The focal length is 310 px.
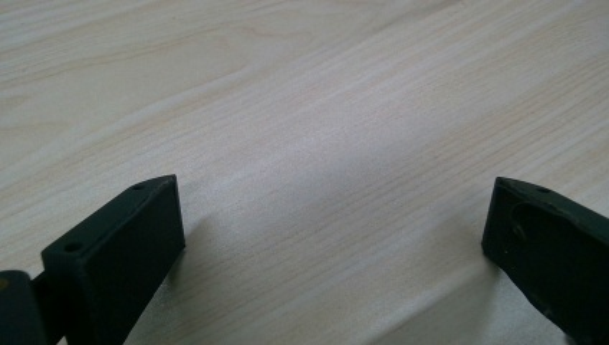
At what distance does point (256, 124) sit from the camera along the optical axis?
0.120m

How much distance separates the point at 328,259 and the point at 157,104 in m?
0.090

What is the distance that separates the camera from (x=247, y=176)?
0.365 feet

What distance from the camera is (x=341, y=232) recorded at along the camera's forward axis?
4.05 inches

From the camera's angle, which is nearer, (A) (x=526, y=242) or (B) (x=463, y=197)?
(A) (x=526, y=242)

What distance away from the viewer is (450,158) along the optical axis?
0.374 feet

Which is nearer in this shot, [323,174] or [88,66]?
[323,174]

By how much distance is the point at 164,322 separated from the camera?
0.301 feet

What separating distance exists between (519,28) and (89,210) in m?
0.193

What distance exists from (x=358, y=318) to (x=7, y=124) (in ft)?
0.484

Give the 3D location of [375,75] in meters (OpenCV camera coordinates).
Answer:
(0.030, -0.041, 0.130)

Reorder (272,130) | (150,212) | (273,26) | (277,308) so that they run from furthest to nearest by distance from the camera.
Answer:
(273,26) → (272,130) → (277,308) → (150,212)

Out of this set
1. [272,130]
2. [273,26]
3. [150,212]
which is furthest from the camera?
[273,26]

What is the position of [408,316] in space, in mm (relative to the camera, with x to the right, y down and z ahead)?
(31, 43, 93)

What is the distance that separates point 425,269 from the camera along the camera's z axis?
9.8 cm

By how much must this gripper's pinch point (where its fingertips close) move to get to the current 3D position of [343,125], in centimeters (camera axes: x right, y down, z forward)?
(0.5, -2.5, 0.6)

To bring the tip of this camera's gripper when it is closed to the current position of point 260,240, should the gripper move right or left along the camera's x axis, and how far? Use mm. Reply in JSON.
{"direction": "left", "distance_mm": 24}

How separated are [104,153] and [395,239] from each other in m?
0.109

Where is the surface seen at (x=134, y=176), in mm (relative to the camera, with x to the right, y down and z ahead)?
(-61, 1, 111)

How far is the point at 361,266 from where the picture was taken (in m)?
0.099

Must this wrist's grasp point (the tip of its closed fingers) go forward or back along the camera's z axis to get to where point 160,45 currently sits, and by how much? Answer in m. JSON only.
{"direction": "forward", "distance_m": 0.024}

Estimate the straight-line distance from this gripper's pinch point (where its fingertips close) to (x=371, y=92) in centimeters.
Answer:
4.5

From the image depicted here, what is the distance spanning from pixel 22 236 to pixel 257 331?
0.084 metres

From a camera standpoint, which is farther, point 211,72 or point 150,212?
point 211,72

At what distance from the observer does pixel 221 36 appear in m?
0.140

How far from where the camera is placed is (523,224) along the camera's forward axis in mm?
74

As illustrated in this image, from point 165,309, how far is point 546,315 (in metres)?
0.099
